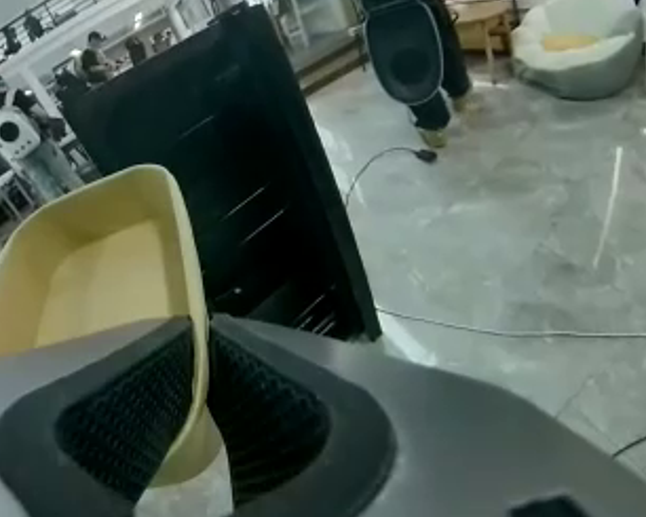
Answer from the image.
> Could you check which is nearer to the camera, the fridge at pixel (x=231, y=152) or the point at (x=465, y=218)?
The fridge at pixel (x=231, y=152), I think.
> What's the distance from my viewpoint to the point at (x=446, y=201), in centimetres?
Roughly 150.5 cm from the viewpoint.
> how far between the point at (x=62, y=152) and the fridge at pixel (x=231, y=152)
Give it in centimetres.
Around 252.2 cm.
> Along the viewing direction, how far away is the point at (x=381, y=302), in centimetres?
Estimated at 126.3 cm.
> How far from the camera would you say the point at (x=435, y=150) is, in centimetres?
The camera is 178.0 cm from the point at (x=435, y=150).
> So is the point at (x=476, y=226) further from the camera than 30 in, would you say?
Yes
